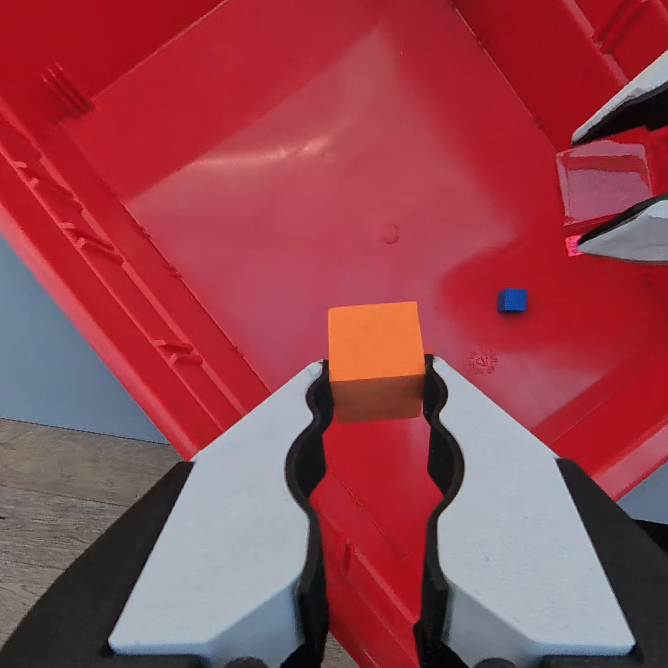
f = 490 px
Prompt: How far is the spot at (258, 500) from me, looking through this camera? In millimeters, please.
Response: approx. 84 mm

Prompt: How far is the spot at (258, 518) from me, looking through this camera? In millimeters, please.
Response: approx. 80 mm

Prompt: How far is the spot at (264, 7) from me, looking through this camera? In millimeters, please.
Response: approx. 257 mm

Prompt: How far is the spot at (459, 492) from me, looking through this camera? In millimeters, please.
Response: approx. 81 mm

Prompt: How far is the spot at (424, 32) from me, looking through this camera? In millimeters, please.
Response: approx. 253 mm

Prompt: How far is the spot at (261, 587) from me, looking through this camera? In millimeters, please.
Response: approx. 67 mm

